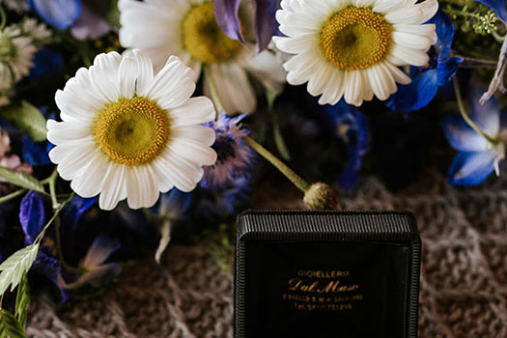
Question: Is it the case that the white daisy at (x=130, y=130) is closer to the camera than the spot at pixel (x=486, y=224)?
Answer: Yep.

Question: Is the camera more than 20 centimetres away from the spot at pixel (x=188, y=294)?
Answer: Yep.

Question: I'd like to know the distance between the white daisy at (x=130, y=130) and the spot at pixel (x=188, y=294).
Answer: ~8.3 centimetres.

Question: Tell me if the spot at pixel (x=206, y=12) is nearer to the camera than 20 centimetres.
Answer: Nope.

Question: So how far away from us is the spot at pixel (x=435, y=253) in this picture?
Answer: ~45.9 centimetres.

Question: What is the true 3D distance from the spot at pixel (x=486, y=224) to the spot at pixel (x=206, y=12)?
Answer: ~12.8 centimetres.

